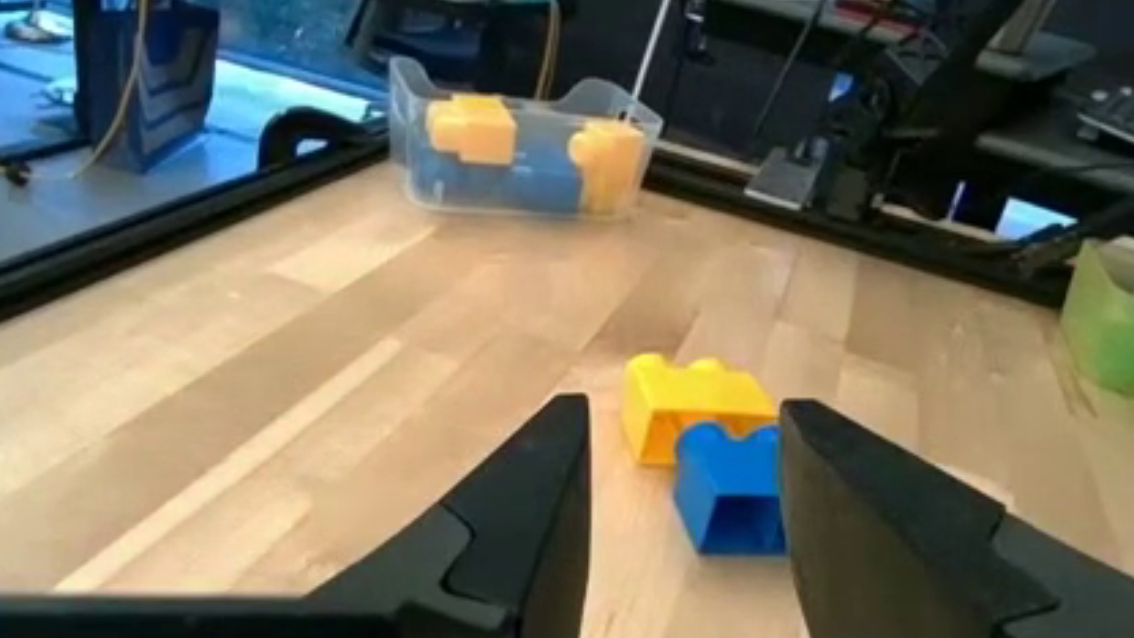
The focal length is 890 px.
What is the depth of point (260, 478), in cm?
35.4
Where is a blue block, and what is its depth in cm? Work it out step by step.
Position in the image: (729, 483)
Edges: (729, 437), (729, 554)
Span in pixels = 554 - 437 = 117 px
Actual span ~ 4.8 cm
Depth = focal length * actual span / span in pixels = 890 * 4.8 / 117 = 36.5 cm
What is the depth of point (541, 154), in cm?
64.3
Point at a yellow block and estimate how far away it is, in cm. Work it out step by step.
Position in the image: (470, 118)
Edges: (429, 130), (513, 130)
Span in pixels = 513 - 429 = 84 px
Actual span ~ 5.9 cm
Depth = focal length * actual span / span in pixels = 890 * 5.9 / 84 = 62.5 cm
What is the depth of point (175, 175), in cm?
276.8
